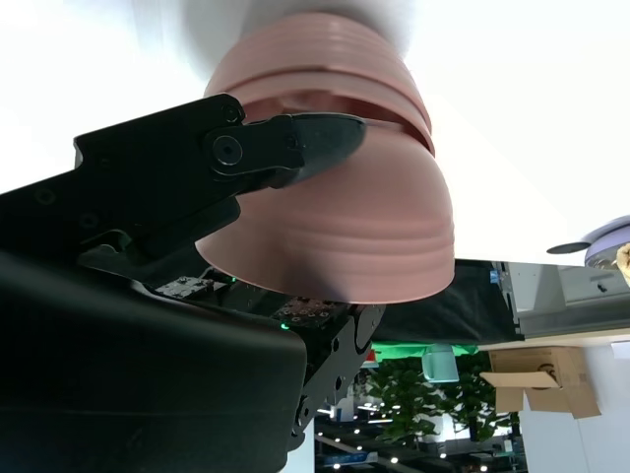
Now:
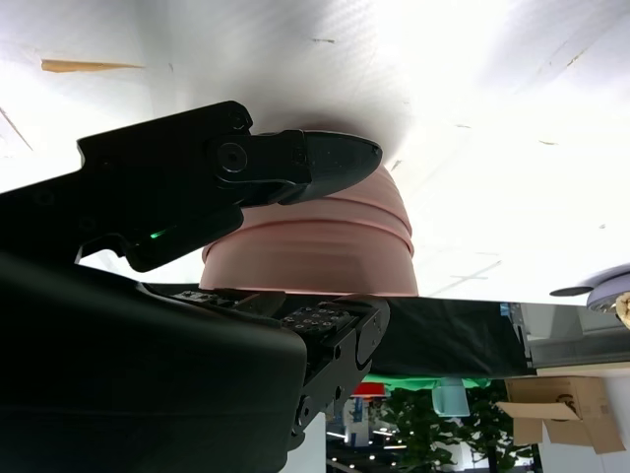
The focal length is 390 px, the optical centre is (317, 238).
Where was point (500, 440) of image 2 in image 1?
[481, 411]
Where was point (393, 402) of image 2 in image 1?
[378, 377]
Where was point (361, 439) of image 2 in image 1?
[346, 415]
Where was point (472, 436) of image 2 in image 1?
[455, 407]
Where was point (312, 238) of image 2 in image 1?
moved
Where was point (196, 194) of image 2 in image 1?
on the gripper
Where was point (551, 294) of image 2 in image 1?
[548, 251]
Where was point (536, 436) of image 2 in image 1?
[517, 404]
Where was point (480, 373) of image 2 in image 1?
[470, 339]
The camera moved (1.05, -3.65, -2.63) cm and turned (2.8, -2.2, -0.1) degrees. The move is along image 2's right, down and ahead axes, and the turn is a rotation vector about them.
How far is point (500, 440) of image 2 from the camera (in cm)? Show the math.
Match in image 1: (481, 411)
Lens distortion: small
Without the rotation = (481, 411) rotated by (-2.8, 2.2, 0.1) degrees = (503, 438)
Shift in x = 503 - 500 = 3 px, too small to triangulate
Depth by eye ≈ 341.1 cm
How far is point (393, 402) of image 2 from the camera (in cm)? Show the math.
Match in image 1: (378, 377)
Lens distortion: small
Without the rotation = (378, 377) rotated by (-2.8, 2.2, 0.1) degrees = (394, 400)
Shift in y = 400 - 402 = -2 px, too small to triangulate
Depth by eye ≈ 357.3 cm
